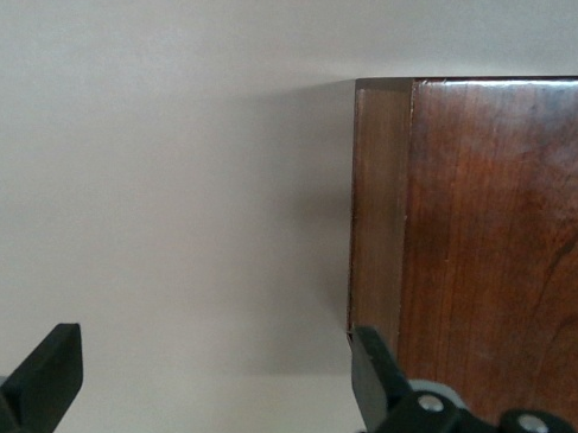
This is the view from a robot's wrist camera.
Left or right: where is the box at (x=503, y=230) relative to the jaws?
right

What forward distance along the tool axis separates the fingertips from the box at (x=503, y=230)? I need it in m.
0.216 metres

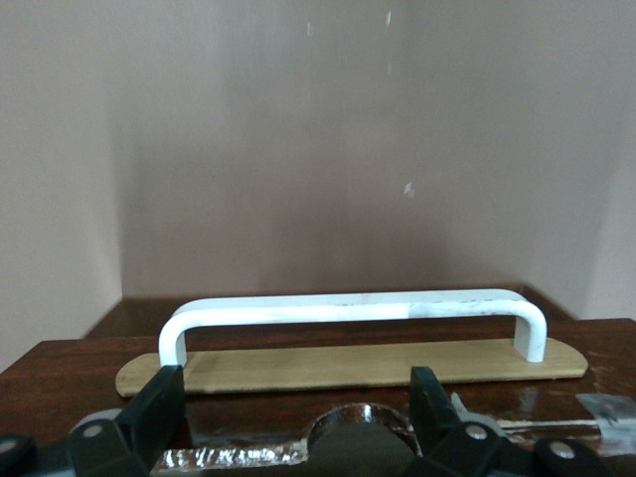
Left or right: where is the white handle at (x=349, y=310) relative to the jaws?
right

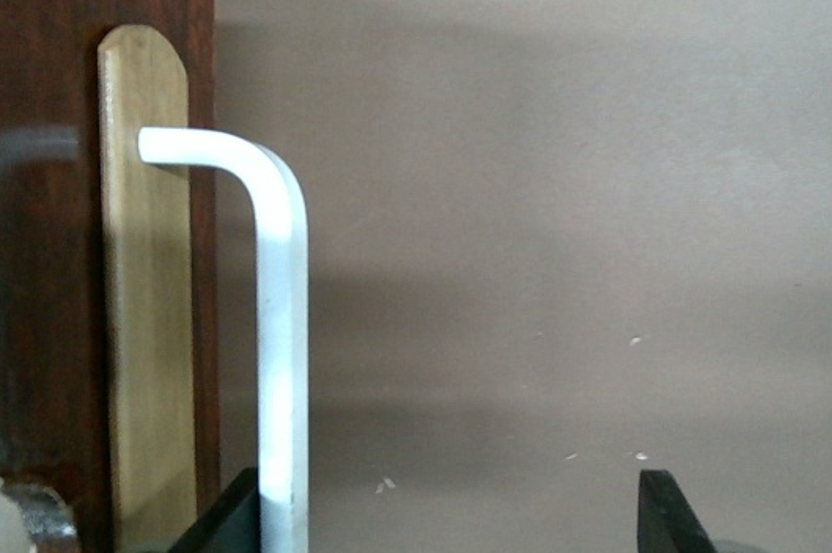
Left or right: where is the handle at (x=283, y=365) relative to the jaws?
left

